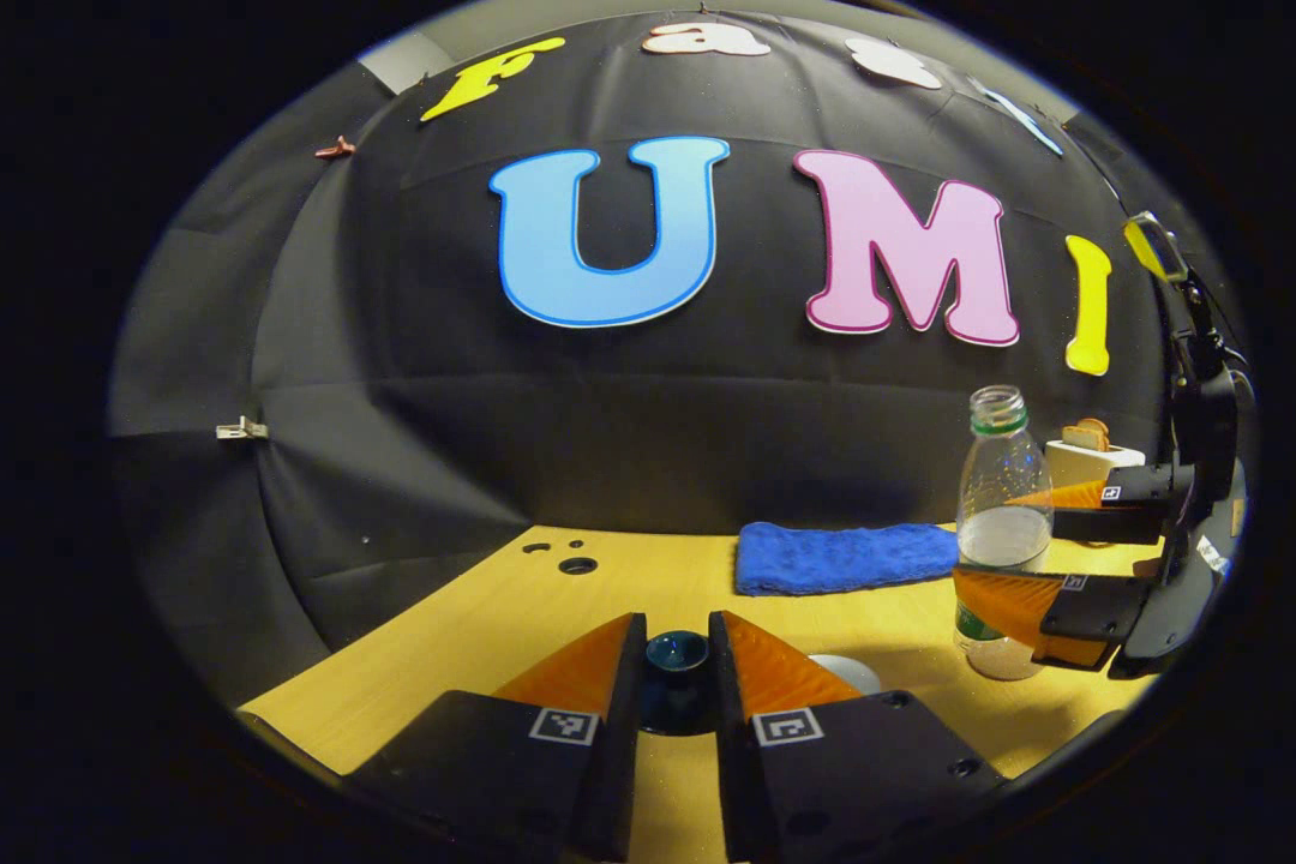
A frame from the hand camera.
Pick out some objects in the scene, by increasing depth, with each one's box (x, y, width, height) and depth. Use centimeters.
- pink letter M: [794, 150, 225, 197]; 36.7 cm
- blue letter U: [490, 136, 240, 192]; 42.3 cm
- blue cloth: [734, 522, 224, 73]; 45.0 cm

